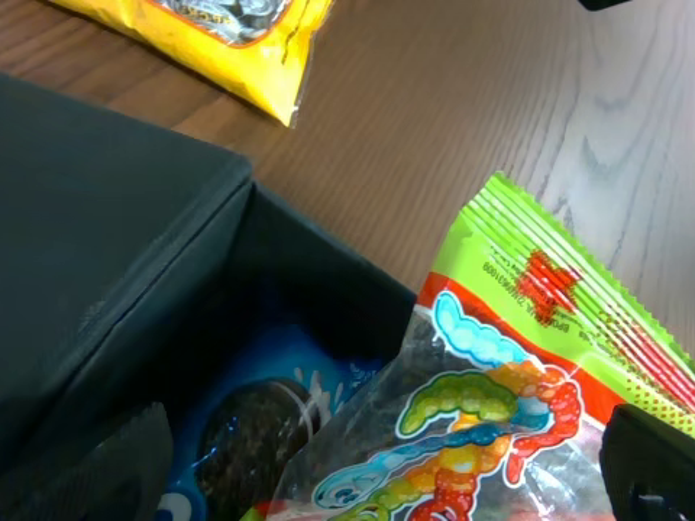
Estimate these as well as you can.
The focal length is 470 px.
- Measured only along the gripper's pointing direction, how far away from the fingertips is the gummy bag at (x=239, y=41)? In centimetres, please.
- 15.9 cm
- I need to line up with the packet at (x=461, y=440). How far sideways? In centimetres, please.
- 1.9 cm right
- Please say if the gummy bag at (x=239, y=41) is on the left or right of the tool.
- left
